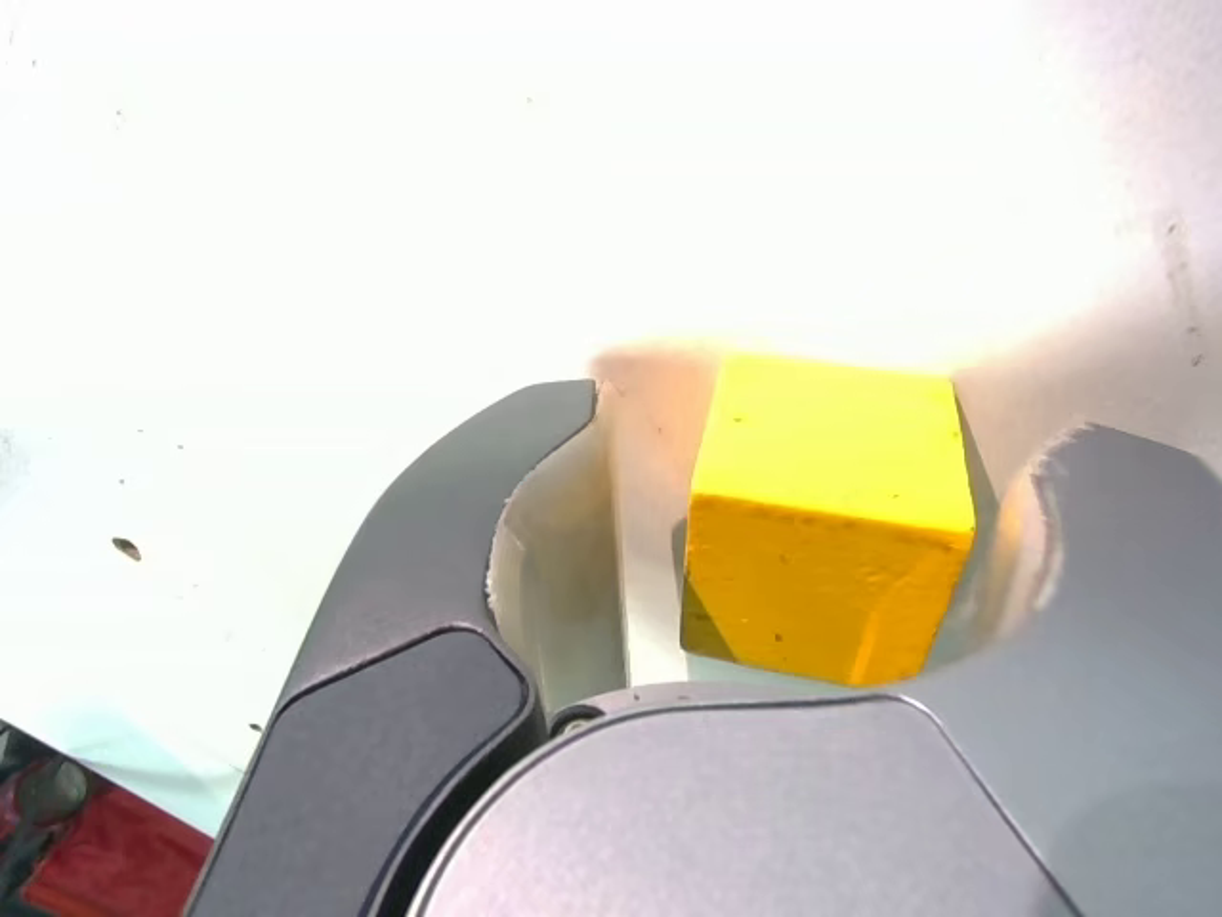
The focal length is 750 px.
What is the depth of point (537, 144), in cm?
12.4
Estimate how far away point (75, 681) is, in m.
0.317
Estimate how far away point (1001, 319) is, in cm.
12.1
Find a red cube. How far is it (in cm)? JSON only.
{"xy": [86, 858], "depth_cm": 129.7}
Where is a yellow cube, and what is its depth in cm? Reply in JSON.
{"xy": [825, 512], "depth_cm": 10.1}
